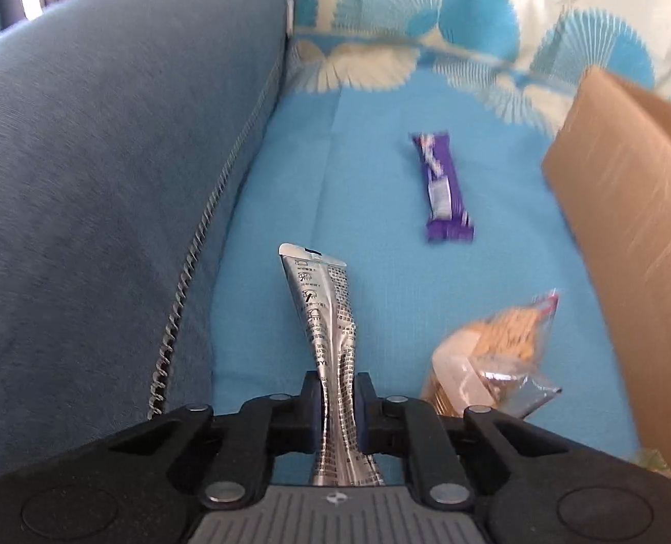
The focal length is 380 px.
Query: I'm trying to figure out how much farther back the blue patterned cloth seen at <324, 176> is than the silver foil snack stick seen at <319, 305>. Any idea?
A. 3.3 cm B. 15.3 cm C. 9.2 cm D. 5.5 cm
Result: B. 15.3 cm
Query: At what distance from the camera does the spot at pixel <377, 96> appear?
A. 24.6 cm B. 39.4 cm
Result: B. 39.4 cm
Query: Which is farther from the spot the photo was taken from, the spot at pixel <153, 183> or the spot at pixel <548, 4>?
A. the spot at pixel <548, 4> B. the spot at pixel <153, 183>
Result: A. the spot at pixel <548, 4>
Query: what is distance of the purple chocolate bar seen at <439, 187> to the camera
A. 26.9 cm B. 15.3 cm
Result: A. 26.9 cm
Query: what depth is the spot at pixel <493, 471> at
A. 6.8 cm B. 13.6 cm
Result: A. 6.8 cm
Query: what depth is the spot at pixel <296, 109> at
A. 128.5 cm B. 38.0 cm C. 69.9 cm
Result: B. 38.0 cm
